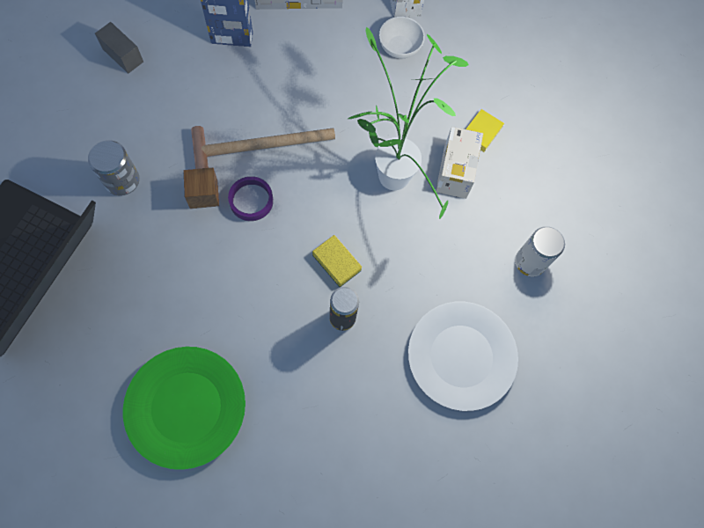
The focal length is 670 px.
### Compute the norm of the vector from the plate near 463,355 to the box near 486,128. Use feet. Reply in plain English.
Measured point to point, the plate near 463,355 and the box near 486,128 are 1.7 feet apart.

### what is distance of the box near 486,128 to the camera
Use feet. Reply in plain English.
Measured from the camera, the box near 486,128 is 4.8 feet away.

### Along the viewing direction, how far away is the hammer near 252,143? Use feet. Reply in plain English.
Seen from the camera, the hammer near 252,143 lies at a depth of 4.7 feet.

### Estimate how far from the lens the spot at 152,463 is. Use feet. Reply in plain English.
The distance between the lens and the spot at 152,463 is 4.1 feet.

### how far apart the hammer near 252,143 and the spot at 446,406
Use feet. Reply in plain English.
The Euclidean distance from the hammer near 252,143 to the spot at 446,406 measures 2.2 feet.

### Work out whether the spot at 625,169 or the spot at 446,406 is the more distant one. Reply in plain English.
Between the spot at 625,169 and the spot at 446,406, the more distant from the lens is the spot at 625,169.

